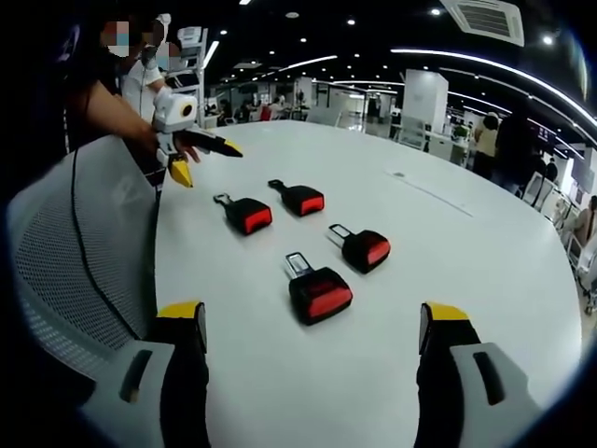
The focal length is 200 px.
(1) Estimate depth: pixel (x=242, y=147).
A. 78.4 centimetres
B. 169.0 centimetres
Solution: A
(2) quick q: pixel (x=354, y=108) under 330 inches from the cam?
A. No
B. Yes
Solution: B
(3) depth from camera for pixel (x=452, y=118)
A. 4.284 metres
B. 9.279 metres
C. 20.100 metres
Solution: A
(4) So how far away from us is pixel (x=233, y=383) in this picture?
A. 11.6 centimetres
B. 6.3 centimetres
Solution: A
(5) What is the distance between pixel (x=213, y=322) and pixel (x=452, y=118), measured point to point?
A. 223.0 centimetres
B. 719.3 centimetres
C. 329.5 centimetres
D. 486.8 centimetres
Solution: B
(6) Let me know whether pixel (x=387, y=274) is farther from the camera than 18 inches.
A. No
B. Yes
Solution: A
